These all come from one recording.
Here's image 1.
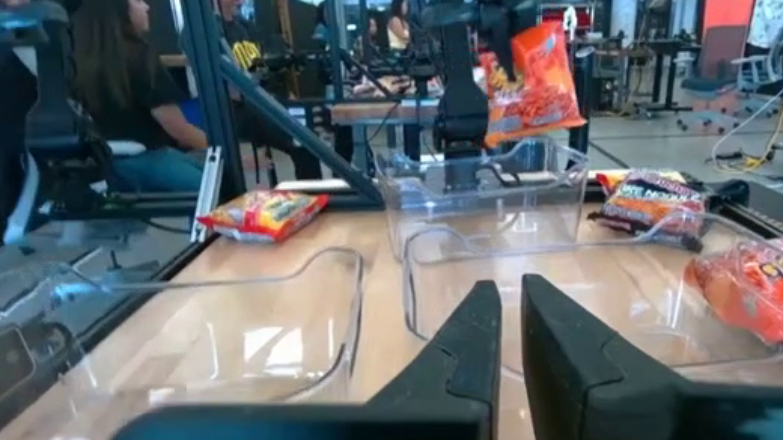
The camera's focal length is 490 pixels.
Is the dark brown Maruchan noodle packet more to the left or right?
right
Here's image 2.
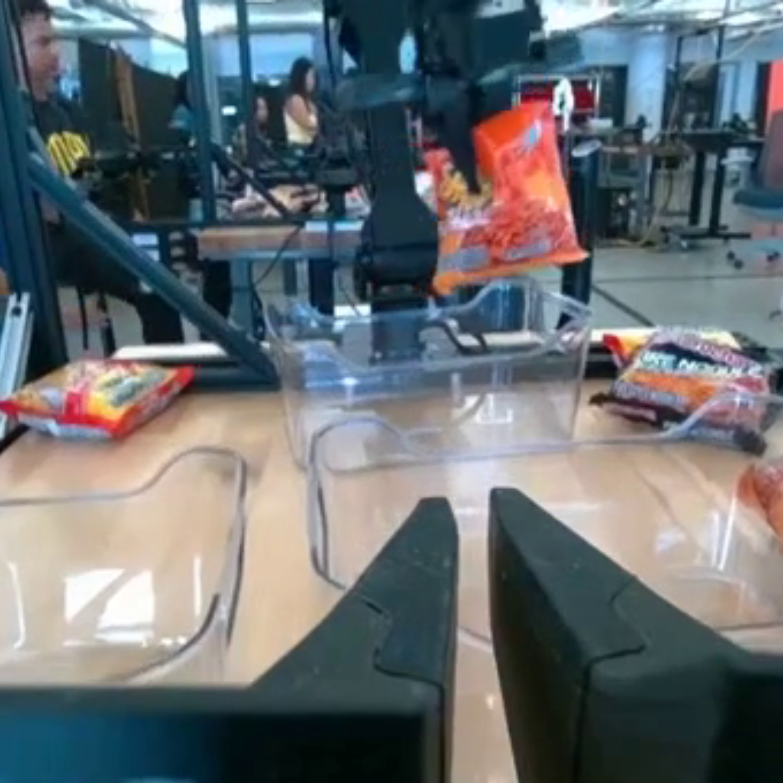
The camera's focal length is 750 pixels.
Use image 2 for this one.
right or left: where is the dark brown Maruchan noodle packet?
right
